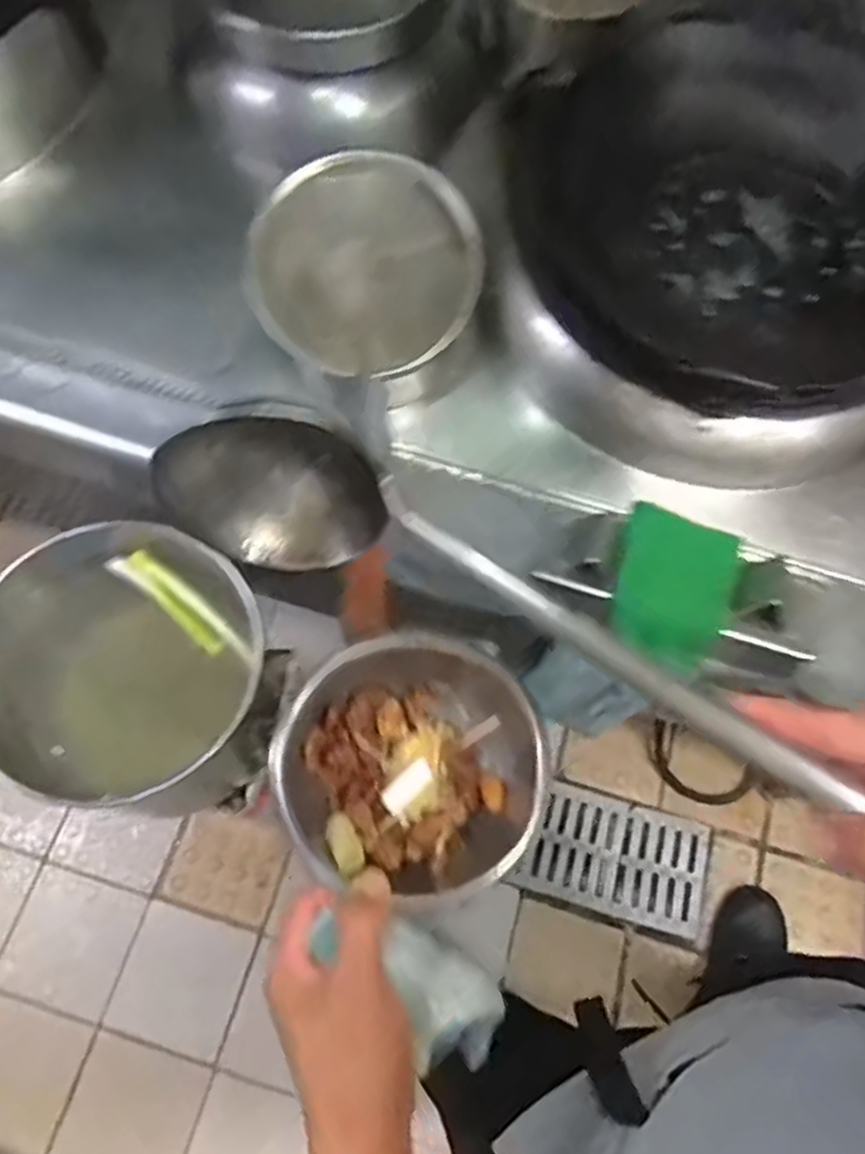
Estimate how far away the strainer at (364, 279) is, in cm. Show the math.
Edges: (246, 265), (484, 265)
True span ≈ 24.9 cm
Apparent span = 484 - 246 = 238 px
Focal length ≈ 730 px
Depth = focal length · true span / apparent span = 730 · 24.9 / 238 = 76.4 cm
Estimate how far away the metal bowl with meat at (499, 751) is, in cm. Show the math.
Edges: (416, 631), (416, 917)
True span ≈ 18.4 cm
Apparent span = 917 - 631 = 286 px
Depth = focal length · true span / apparent span = 730 · 18.4 / 286 = 47.0 cm
